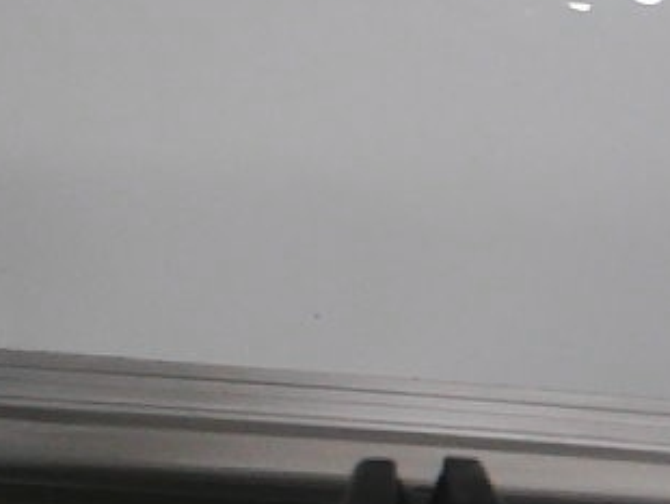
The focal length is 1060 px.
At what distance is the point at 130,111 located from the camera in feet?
0.620

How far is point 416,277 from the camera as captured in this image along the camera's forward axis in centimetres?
18.4

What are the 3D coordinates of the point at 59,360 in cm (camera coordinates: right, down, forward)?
(-4.6, 1.8, 18.5)

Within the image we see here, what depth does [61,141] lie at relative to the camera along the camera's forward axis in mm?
189

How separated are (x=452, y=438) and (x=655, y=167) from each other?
6.0cm

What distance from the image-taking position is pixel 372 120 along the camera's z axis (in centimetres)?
18.8

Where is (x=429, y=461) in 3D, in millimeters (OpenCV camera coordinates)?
(15, 34, 174)

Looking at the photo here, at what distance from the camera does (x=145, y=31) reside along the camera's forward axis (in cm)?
19.1

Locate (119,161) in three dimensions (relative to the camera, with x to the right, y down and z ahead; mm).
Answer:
(-37, -16, 188)

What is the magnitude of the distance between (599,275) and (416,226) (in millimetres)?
33

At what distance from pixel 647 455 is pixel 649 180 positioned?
48 mm

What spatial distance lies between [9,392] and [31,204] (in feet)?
0.105

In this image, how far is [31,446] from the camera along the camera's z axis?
174mm

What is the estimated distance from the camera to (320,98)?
188mm

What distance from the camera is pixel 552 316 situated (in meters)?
0.183

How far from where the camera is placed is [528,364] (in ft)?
0.597

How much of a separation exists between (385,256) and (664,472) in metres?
0.059

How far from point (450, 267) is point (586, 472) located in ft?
0.135
